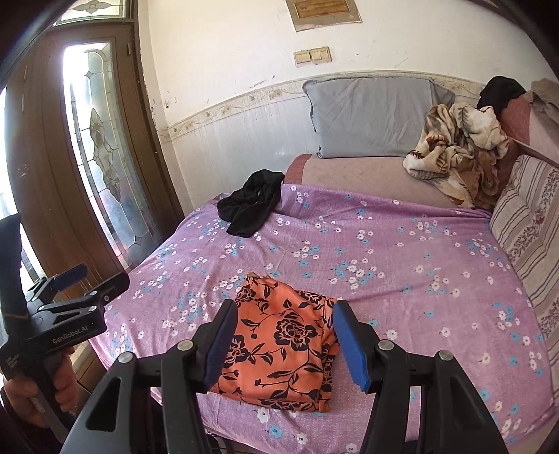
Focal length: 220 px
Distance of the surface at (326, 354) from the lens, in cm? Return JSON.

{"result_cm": 30.1}

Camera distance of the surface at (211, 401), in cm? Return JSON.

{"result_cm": 29.8}

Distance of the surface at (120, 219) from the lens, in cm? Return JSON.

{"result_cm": 95.1}

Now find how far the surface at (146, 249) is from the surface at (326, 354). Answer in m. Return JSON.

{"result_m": 1.253}

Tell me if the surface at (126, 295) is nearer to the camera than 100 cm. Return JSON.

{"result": true}

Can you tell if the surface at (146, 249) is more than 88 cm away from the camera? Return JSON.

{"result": true}

